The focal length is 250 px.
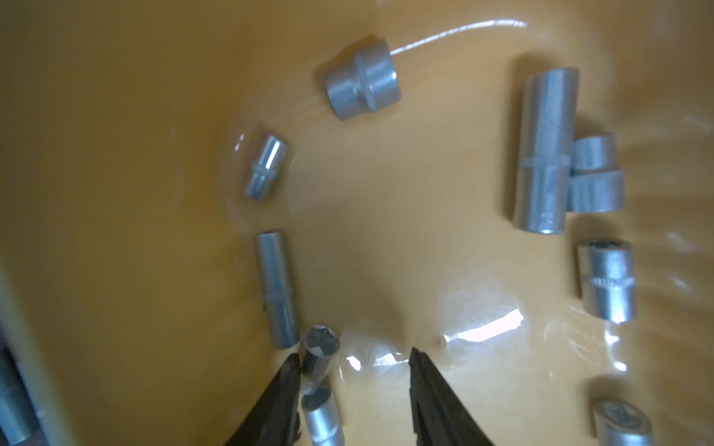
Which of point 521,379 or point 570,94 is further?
point 521,379

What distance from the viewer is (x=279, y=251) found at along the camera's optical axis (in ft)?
0.33

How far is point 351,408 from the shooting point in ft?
0.37

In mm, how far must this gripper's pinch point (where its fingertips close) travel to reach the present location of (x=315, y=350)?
17

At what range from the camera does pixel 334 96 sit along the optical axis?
0.272ft

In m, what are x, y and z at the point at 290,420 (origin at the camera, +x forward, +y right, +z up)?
(0.079, -0.021, -0.059)

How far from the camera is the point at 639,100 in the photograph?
0.243 ft

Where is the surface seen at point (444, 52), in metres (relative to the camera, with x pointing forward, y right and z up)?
(0.088, 0.031, 0.056)

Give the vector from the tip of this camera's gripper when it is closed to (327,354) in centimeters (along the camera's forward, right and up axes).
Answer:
(0.4, -1.2, 0.1)

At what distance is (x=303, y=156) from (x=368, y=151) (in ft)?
0.09

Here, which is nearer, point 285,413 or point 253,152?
point 285,413

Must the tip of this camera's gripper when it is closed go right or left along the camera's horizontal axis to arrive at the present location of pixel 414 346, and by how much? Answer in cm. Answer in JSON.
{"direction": "right", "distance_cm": 2.5}

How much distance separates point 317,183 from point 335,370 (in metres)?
0.08

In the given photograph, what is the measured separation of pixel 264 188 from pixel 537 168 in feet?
0.32

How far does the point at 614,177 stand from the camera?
0.08 m

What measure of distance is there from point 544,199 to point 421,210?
40 mm

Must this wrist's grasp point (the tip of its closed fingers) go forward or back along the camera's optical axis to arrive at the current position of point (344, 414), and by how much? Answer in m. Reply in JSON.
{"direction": "forward", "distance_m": 0.019}

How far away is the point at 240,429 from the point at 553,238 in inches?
4.63

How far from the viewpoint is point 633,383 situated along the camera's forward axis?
99mm

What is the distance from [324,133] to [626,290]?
0.388ft

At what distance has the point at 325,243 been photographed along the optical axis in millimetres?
104

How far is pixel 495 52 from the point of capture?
86 mm

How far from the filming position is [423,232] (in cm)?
10.0

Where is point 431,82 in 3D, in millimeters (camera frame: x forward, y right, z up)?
(90, 27, 47)
